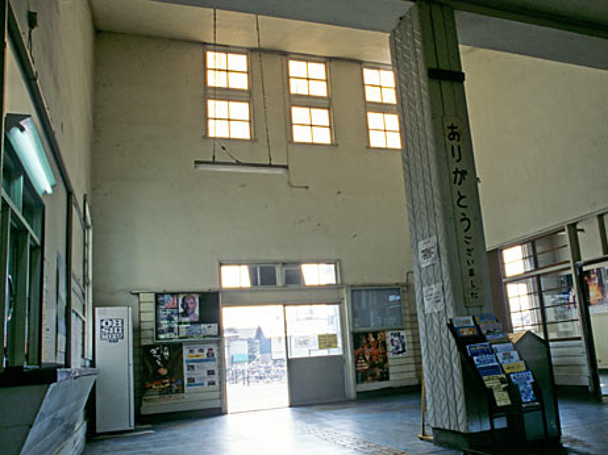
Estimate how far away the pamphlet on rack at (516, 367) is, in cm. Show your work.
Opposite edges: (504, 370), (525, 365)
True size ≈ 19.2 cm
Apparent size = √((525 - 504)² + (370 - 365)²) = 22 px
Focal length ≈ 510 px
Depth = focal length · true size / apparent size = 510 · 19.2 / 22 = 445.1 cm
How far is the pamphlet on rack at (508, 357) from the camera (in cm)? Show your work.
Opposite edges: (496, 356), (519, 356)
True size ≈ 20.5 cm
Apparent size = 519 - 496 = 23 px
Depth = focal length · true size / apparent size = 510 · 20.5 / 23 = 454.6 cm
